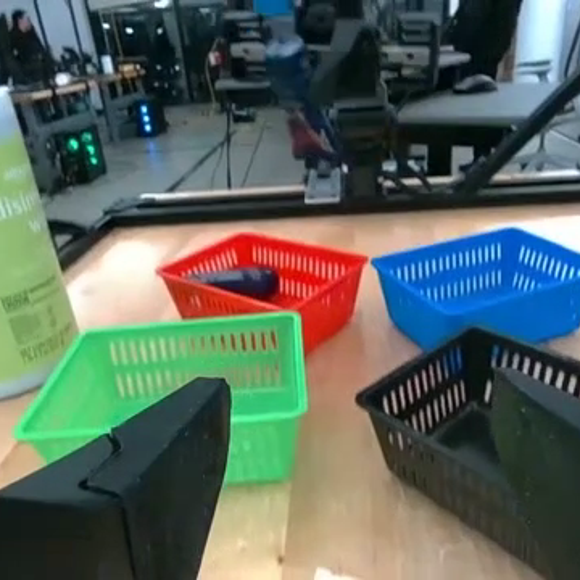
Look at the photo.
Query: Lateral shift needed to align the end effector with the green tray @ (128, 363)? Answer in a sentence.
Result: Laterally, the green tray @ (128, 363) lies away from the gripper tips by 14 centimetres to the left.
Query: Lateral shift needed to align the end effector with the black tray @ (427, 401)? Answer in a sentence.
Result: Laterally, the black tray @ (427, 401) lies away from the gripper tips by 6 centimetres to the right.
Query: Lateral shift needed to align the end effector with the red tray @ (245, 252)? Answer in a sentence.
Result: Laterally, the red tray @ (245, 252) lies away from the gripper tips by 8 centimetres to the left.
Query: The black tray @ (427, 401) — depth? Answer in a sentence.
Result: Along the camera's viewing axis, the black tray @ (427, 401) is 33 centimetres out.
